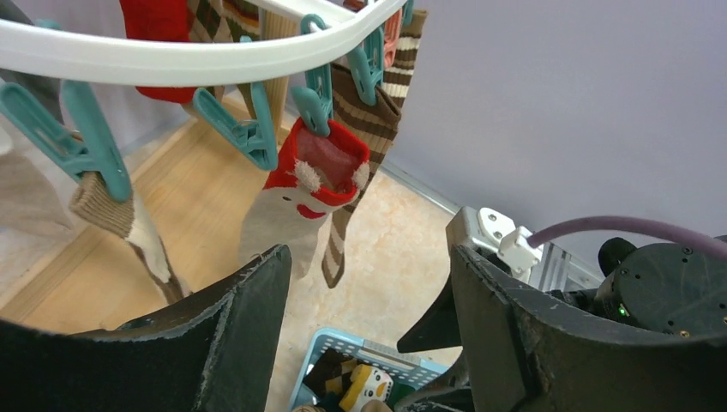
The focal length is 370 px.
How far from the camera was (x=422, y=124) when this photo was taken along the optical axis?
2.442ft

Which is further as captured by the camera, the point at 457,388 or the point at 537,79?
the point at 537,79

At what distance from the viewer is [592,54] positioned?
0.532 meters

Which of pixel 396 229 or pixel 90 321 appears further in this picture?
pixel 396 229

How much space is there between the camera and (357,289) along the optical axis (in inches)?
24.09

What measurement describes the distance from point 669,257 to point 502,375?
0.172 meters

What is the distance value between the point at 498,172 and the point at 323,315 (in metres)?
0.434

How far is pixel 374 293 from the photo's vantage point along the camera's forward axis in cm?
61.5

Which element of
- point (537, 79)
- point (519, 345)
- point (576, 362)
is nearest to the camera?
point (576, 362)

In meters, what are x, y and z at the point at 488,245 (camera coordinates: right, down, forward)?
(0.074, 0.024, 0.230)

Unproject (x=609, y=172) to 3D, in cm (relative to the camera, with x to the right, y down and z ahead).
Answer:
(41.1, -5.7, 62.9)

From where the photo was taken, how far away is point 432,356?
56.6 centimetres

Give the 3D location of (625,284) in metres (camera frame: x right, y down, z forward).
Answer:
(0.141, 0.043, 0.202)

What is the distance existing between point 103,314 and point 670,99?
83.9cm

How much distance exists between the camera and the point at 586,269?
762mm

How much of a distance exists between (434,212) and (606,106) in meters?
0.343

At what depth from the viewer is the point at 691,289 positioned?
192 millimetres

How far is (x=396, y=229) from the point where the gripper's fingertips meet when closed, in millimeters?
558

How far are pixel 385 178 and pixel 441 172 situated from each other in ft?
0.416

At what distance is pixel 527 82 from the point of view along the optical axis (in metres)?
0.600

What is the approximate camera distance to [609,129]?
0.584 m

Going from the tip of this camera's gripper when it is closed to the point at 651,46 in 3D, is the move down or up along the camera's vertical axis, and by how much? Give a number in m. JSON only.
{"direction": "up", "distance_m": 0.234}

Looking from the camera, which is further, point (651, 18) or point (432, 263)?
point (432, 263)

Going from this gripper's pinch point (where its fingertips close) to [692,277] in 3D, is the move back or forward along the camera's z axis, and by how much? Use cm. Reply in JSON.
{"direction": "forward", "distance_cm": 4.5}

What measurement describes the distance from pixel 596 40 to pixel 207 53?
0.573 metres

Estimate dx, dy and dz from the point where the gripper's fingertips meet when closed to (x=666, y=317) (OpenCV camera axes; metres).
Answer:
(0.153, 0.038, 0.040)

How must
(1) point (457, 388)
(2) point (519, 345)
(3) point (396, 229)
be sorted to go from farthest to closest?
(3) point (396, 229) → (1) point (457, 388) → (2) point (519, 345)
